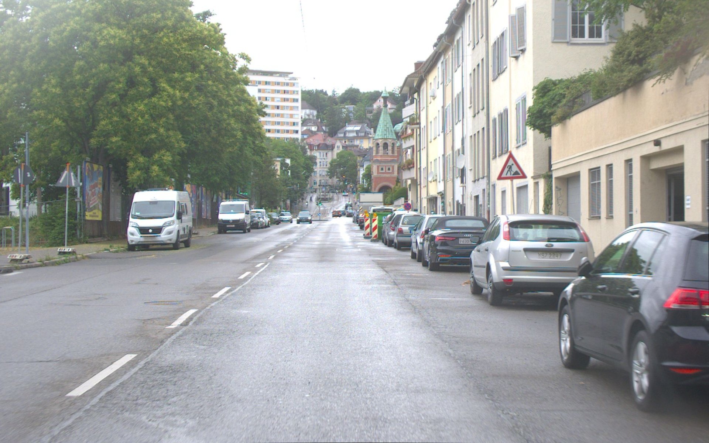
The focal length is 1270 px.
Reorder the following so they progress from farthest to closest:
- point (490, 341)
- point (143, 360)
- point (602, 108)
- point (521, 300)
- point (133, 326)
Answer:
point (602, 108) → point (521, 300) → point (133, 326) → point (490, 341) → point (143, 360)

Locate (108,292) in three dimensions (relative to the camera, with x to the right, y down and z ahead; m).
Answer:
(-4.35, 1.34, 22.59)

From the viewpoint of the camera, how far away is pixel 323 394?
33.7ft

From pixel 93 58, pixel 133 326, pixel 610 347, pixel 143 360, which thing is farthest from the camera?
pixel 93 58

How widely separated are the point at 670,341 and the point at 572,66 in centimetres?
3763

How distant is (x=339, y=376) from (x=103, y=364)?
2.42 metres

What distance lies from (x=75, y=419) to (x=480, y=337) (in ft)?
22.8

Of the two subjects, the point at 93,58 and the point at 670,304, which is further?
the point at 93,58

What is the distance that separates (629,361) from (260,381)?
10.4 feet

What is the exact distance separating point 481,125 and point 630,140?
35.5m

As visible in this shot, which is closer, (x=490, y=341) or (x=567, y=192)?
(x=490, y=341)

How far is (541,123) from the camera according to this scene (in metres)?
42.4

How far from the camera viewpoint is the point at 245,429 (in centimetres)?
870

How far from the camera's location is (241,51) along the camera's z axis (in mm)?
57787

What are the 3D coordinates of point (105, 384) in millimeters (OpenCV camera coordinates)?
(-2123, 1435, 10899)

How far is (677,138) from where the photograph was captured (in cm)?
2735

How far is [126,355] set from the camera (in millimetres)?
12886

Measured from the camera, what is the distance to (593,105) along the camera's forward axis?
37.0 metres

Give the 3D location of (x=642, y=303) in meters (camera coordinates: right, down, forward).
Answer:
(2.20, 0.65, 9.58)

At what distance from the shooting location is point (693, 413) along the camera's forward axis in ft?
30.5

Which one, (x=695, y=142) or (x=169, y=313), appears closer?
(x=169, y=313)

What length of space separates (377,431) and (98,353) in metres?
5.28

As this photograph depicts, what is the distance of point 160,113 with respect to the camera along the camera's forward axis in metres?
55.2
